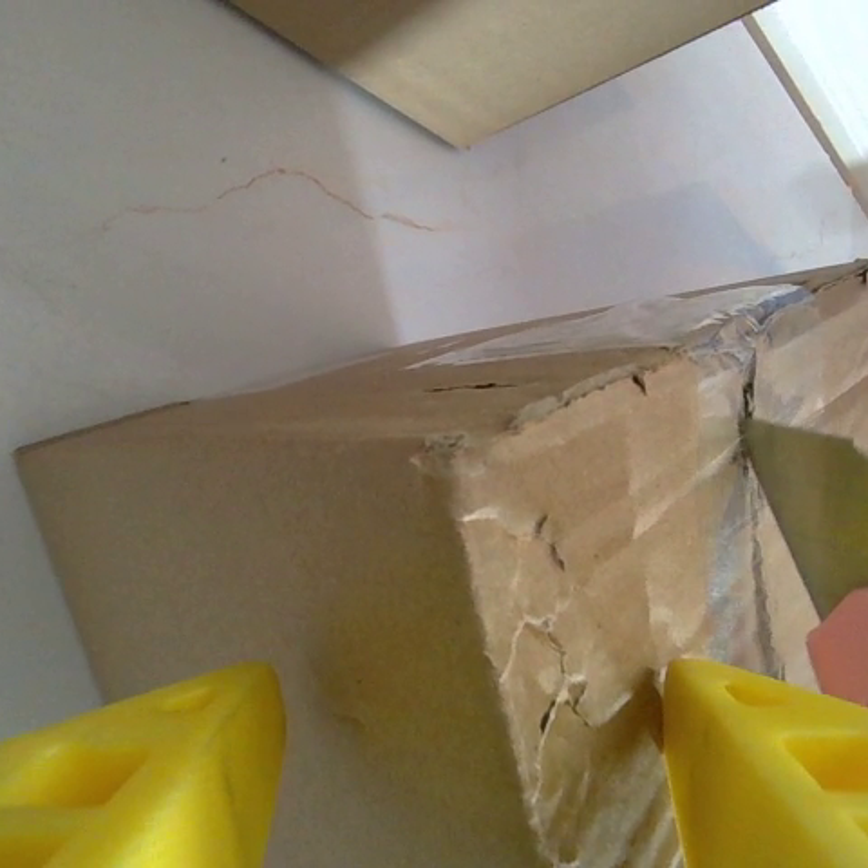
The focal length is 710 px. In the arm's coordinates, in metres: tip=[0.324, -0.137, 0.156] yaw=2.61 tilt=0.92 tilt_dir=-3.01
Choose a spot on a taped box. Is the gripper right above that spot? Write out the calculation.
Taped box: at (474, 534)
Going straight down, the gripper lands at: (468, 697)
Gap right in the picture ~ -0.019 m
Gap up in the picture ~ 0.024 m
Picture right, in the arm's axes = (cos(yaw), sin(yaw)) = (cos(2.61), sin(2.61)) = (-0.862, 0.507)
Picture up, in the arm's axes = (-sin(yaw), cos(yaw)) = (-0.507, -0.862)
Move = gap right * picture right + gap up * picture up = -0.019 * (-0.862, 0.507) + 0.024 * (-0.507, -0.862) = (0.004, -0.030) m
Goal = tip + move = (0.324, -0.137) + (0.004, -0.030) = (0.328, -0.167) m
Distance to move = sqrt(0.004**2 + (-0.030)**2) = 0.030 m
Lined up (within 0.02 m)? 0.030 >= 0.02, so no
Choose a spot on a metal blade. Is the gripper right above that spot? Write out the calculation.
Metal blade: at (830, 501)
Going straight down, the gripper lands at: (468, 697)
Gap right in the picture ~ 0.049 m
Gap up in the picture ~ 0.025 m
Picture right, in the arm's axes = (cos(yaw), sin(yaw)) = (cos(2.61), sin(2.61)) = (-0.862, 0.507)
Picture up, in the arm's axes = (-sin(yaw), cos(yaw)) = (-0.507, -0.862)
Move = gap right * picture right + gap up * picture up = 0.049 * (-0.862, 0.507) + 0.025 * (-0.507, -0.862) = (-0.055, 0.003) m
Goal = tip + move = (0.324, -0.137) + (-0.055, 0.003) = (0.269, -0.134) m
Distance to move = sqrt((-0.055)**2 + 0.003**2) = 0.055 m
Lined up (within 0.02 m)? 0.055 >= 0.02, so no
